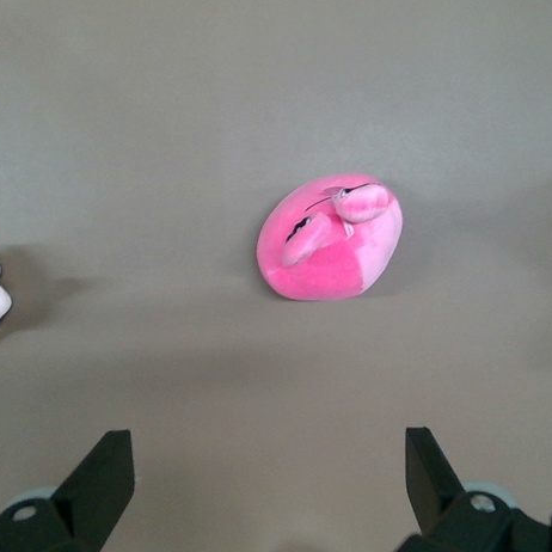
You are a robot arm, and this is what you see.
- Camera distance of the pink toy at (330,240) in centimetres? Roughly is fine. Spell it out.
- Fifty centimetres
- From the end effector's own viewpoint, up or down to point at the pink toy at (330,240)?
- Up
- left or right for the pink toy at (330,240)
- Right
